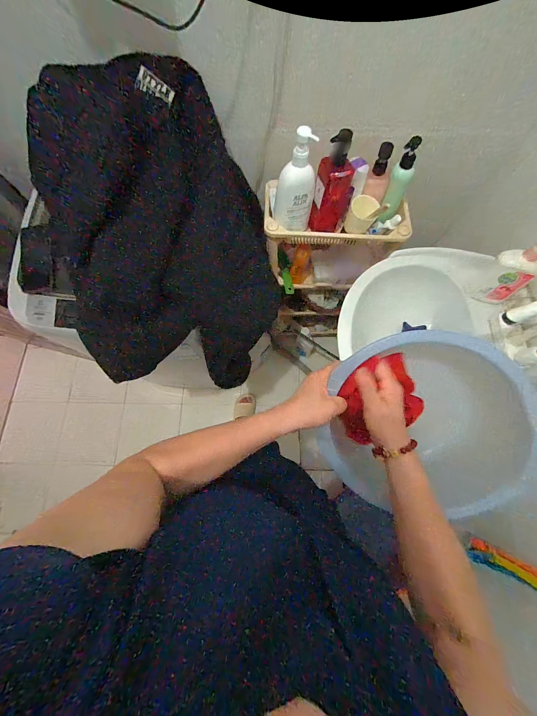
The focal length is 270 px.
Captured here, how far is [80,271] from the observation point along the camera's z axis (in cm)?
61.7

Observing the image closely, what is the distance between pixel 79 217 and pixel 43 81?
21.3 centimetres

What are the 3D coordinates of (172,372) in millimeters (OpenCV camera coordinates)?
(-491, 77, 1389)

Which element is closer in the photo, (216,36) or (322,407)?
(322,407)

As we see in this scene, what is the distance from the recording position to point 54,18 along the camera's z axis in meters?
0.498

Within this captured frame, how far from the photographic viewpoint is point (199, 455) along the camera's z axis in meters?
0.353

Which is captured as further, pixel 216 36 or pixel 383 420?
pixel 216 36

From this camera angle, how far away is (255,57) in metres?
0.559

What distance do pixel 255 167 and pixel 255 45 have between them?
22.0cm

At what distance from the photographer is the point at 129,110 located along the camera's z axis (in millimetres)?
553

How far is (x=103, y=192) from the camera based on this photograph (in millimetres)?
583

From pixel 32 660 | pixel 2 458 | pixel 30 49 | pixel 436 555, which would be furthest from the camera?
pixel 2 458

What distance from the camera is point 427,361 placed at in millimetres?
472

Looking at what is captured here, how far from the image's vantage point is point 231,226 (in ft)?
2.639

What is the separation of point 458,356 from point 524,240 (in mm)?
508

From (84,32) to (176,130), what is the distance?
21.7 cm

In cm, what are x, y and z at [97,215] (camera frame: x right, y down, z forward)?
(-38.0, -31.5, 59.9)

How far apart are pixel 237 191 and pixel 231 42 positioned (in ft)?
0.910

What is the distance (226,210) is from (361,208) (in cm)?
37.1

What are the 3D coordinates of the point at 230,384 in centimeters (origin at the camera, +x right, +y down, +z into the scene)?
(-13.8, 9.4, 97.6)

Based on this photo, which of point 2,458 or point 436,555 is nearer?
point 436,555

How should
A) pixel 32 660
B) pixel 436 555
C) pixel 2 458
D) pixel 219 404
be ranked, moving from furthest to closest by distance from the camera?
pixel 219 404 > pixel 2 458 > pixel 436 555 > pixel 32 660

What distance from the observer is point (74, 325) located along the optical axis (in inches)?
24.99
